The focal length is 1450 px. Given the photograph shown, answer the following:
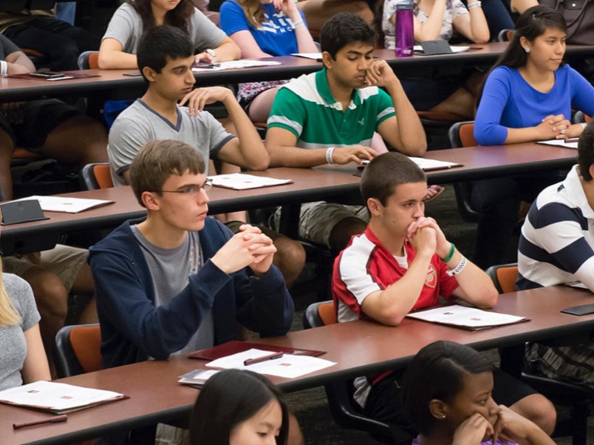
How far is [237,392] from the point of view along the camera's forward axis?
9.19 feet

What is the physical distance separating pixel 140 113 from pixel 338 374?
1809 millimetres

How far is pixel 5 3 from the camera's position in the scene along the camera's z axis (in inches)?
255

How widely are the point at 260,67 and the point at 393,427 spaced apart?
233 centimetres

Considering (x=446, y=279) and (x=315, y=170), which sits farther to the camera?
(x=315, y=170)

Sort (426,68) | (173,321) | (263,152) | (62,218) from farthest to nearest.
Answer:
(426,68) > (263,152) > (62,218) > (173,321)

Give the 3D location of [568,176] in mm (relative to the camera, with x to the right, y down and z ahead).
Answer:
(845, -142, 4512)

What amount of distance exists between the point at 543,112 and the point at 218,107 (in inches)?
58.5

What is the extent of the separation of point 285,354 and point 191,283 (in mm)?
306

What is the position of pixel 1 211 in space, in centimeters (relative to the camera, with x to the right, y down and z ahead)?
(-90, -3, 443)

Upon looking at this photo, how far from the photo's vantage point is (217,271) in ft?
12.2

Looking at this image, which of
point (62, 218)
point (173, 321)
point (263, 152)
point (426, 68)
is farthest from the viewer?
point (426, 68)

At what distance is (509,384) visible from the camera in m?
4.13

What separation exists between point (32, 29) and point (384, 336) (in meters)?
3.35

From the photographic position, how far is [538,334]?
12.9ft

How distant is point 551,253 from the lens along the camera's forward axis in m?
4.47

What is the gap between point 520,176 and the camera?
18.2 ft

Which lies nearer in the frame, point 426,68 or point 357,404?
point 357,404

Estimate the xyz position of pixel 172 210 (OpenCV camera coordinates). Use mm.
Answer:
(-337, -32, 3903)

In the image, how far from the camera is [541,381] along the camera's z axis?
14.1 feet

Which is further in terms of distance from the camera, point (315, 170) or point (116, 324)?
point (315, 170)

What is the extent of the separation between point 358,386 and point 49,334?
1.18m

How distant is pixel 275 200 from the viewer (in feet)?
15.9
